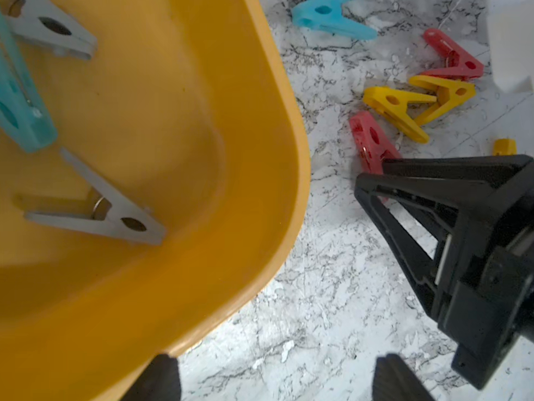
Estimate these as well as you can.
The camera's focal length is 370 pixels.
Q1. Which is the closer one to the gripper tips, the grey clothespin at (43, 25) or the yellow clothespin at (387, 99)?
A1. The grey clothespin

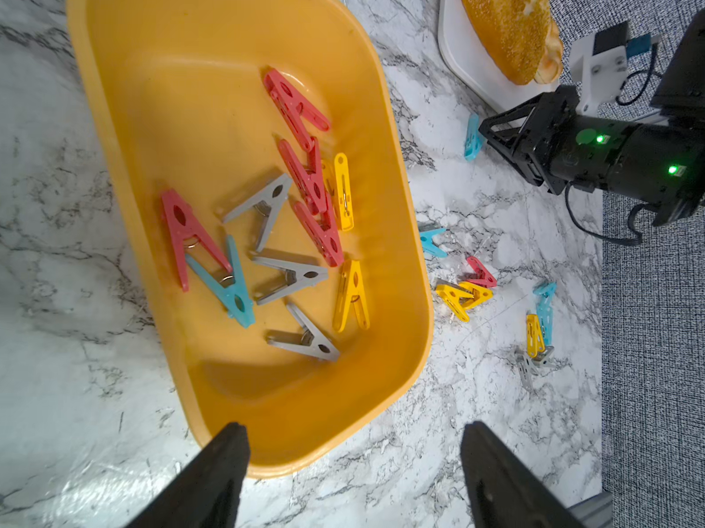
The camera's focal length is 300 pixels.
Q2. Which is the closer one to the gripper tips, the grey clothespin at (271, 198) or the teal clothespin at (232, 296)?
A2. The teal clothespin

